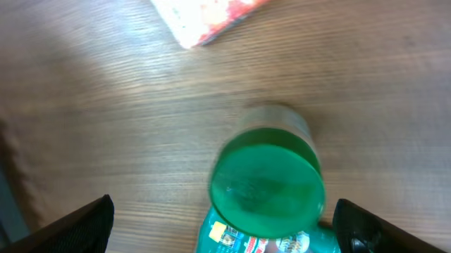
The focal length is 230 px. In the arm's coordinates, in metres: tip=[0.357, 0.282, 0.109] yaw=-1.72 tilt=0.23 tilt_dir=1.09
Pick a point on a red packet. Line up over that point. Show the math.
Red packet: at (198, 18)
Spot straight below the gripper: (235, 170)
Offset right in the image ≈ -0.040 m
Offset up in the image ≈ 0.080 m
Image right, in the arm's axes = (cos(yaw), sin(yaw)) = (cos(-1.72), sin(-1.72)) = (-0.149, -0.989)
Image up, in the arm's axes = (-sin(yaw), cos(yaw)) = (0.989, -0.149)
Move = offset right * image right + offset up * image up = -0.040 * (-0.149, -0.989) + 0.080 * (0.989, -0.149) = (0.085, 0.028) m
Target = tip + move = (0.357, 0.282) + (0.085, 0.028) = (0.442, 0.310) m
Length of the move = sqrt(0.085^2 + 0.028^2) = 0.089 m
Already lined up (within 0.02 m)? 0.089 >= 0.02, so no
